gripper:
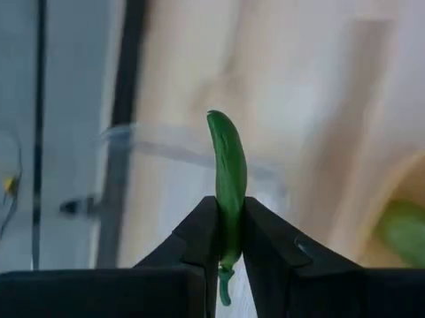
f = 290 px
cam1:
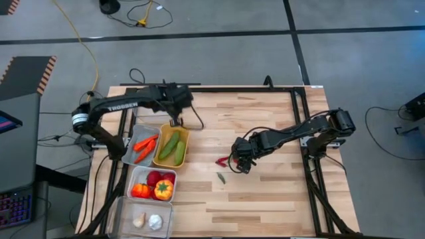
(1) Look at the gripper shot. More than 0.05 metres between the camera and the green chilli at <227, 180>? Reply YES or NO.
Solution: YES
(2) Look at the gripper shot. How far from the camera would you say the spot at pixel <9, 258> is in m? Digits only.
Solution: 1.969
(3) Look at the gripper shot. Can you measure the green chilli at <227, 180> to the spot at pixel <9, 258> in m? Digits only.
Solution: 2.470
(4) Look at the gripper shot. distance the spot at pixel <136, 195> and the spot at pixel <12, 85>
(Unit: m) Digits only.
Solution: 1.873
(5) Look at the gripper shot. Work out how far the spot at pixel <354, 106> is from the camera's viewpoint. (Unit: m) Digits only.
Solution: 0.236
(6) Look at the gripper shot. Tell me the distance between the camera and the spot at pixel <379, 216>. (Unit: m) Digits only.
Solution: 0.201
